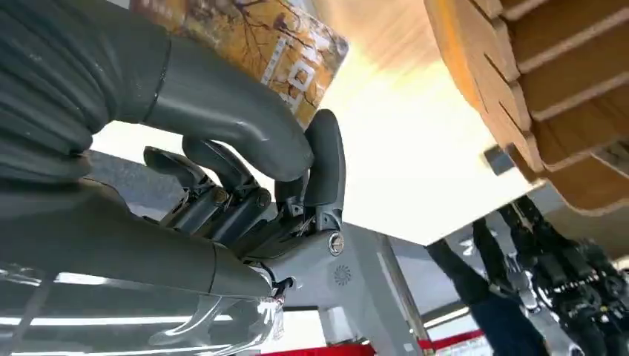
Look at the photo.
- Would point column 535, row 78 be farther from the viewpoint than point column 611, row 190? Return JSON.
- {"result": false}
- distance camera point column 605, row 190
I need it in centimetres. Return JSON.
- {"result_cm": 15.4}
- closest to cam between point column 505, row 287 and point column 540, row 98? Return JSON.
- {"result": "point column 540, row 98"}
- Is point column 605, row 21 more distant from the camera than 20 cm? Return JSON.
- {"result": false}
